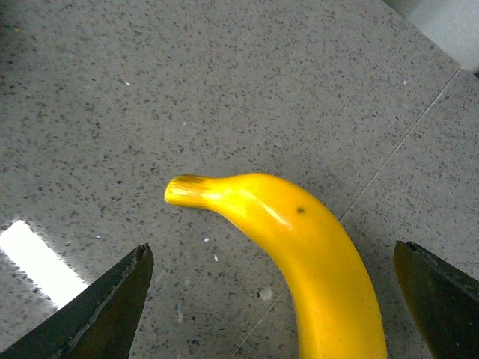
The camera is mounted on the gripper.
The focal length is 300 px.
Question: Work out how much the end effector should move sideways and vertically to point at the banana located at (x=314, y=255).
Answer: Right: 2.5 centimetres and down: 2.5 centimetres.

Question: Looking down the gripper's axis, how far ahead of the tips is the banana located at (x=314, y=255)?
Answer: 2.3 centimetres.

